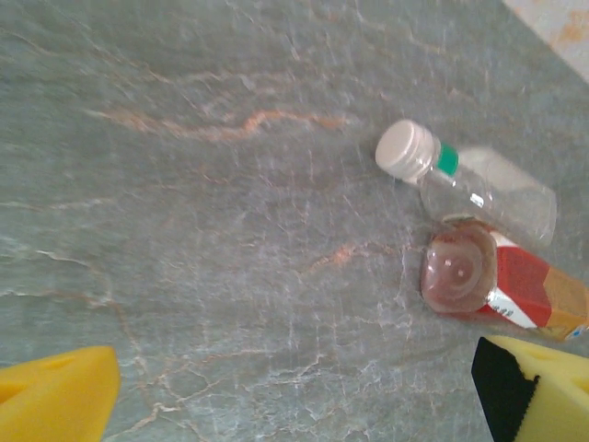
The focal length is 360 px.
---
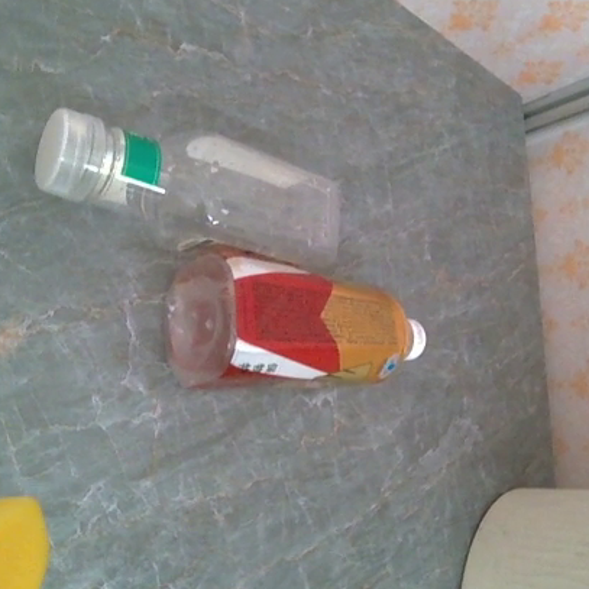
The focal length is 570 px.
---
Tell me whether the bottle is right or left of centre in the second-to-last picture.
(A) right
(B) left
(A) right
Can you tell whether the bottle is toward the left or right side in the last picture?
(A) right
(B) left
(B) left
